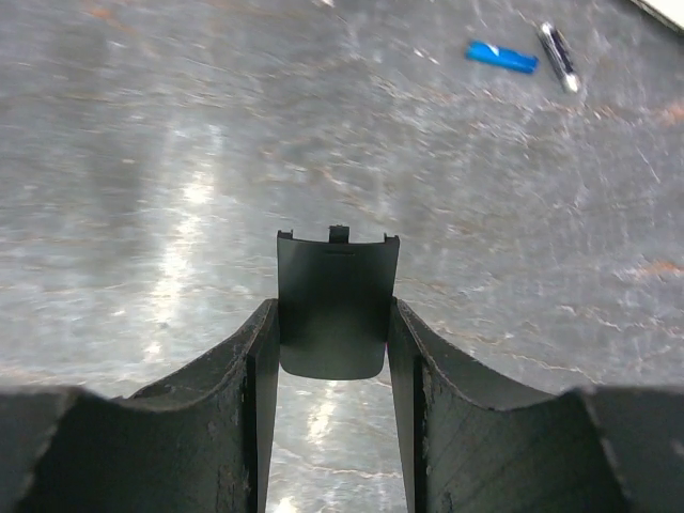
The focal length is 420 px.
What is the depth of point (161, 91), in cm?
25.4
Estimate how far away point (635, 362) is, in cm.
28.1
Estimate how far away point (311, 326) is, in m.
0.14
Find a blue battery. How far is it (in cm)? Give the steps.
Pixel: (483, 52)
Edge pixels: (468, 48), (535, 66)
Span in the image = sqrt((535 - 468)^2 + (66 - 48)^2) = 69 px
Actual span: about 4.2 cm
Distance = focal length * actual span / span in the image = 420 * 4.2 / 69 = 25.6 cm
